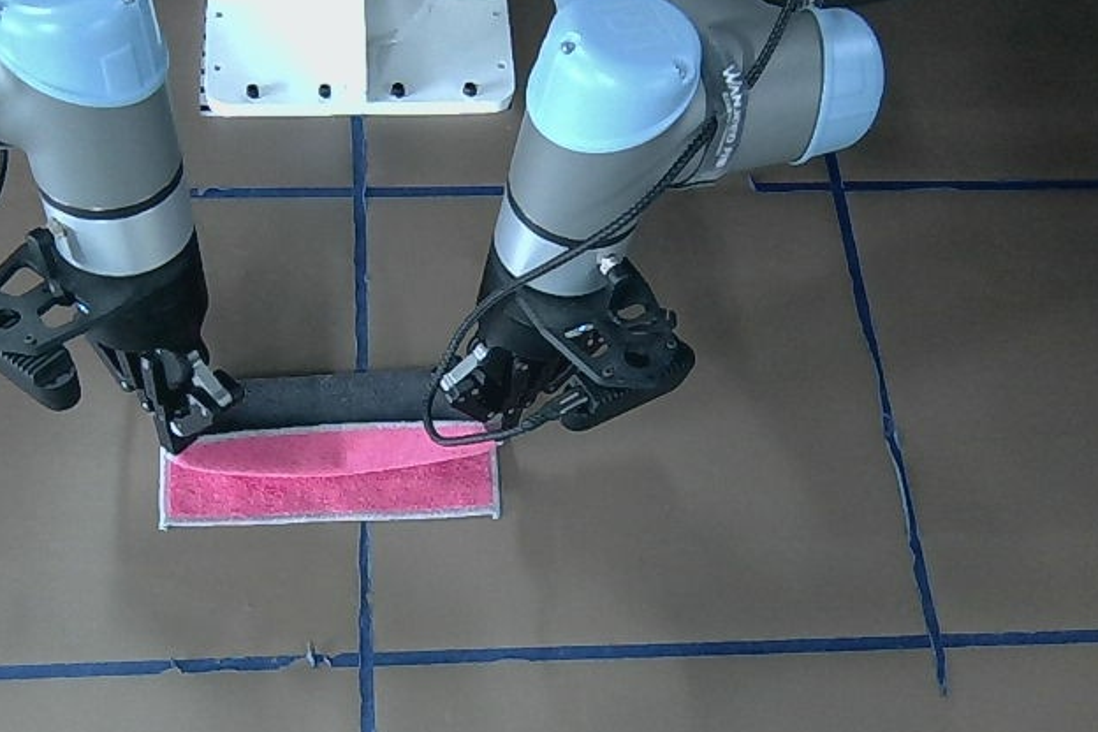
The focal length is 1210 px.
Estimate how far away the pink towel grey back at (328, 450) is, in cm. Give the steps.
Edge pixels: (326, 372), (329, 527)
True size ≈ 11.8 cm
Apparent size = sqrt((329 - 326)^2 + (527 - 372)^2) = 155 px
Distance = focal length * true size / apparent size = 1210 * 11.8 / 155 = 92.1 cm
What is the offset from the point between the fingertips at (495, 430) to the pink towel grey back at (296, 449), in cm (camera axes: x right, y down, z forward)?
-14.2, 1.3, 1.2
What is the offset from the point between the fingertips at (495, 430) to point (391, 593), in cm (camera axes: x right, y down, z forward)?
-7.3, 11.5, -0.8
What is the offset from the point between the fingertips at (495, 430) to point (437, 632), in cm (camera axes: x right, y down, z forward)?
-4.1, 14.1, -1.8
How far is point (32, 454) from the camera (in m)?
0.886
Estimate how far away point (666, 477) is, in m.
0.900
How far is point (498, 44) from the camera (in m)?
1.053
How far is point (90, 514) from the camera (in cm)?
87.2
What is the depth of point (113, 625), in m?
0.837
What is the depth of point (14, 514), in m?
0.867
